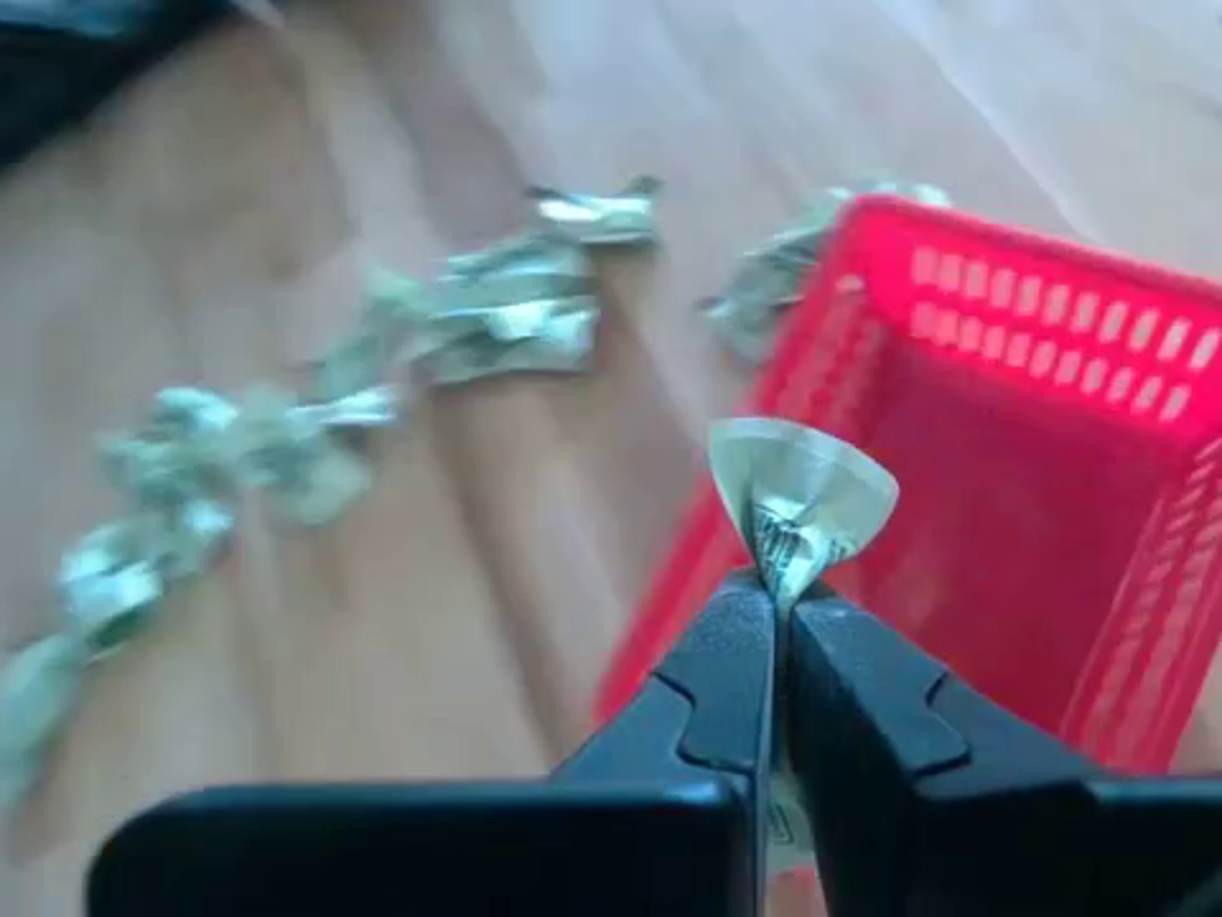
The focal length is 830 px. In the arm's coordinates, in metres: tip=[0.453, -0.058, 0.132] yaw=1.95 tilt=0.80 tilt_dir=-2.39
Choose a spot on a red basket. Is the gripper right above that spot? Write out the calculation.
Red basket: pixel (1075, 390)
Where the gripper would land: (918, 696)
Gap right in the image ~ 0.052 m
Gap up in the image ~ 0.078 m
Image right, in the arm's axes = (cos(yaw), sin(yaw)) = (cos(1.95), sin(1.95)) = (-0.370, 0.929)
Image up, in the arm's axes = (-sin(yaw), cos(yaw)) = (-0.929, -0.370)
Move = gap right * image right + gap up * image up = 0.052 * (-0.370, 0.929) + 0.078 * (-0.929, -0.370) = (-0.092, 0.019) m
Goal = tip + move = (0.453, -0.058) + (-0.092, 0.019) = (0.361, -0.039) m
Length of the move = sqrt((-0.092)**2 + 0.019**2) = 0.094 m
Lined up (within 0.02 m)? 0.094 >= 0.02, so no
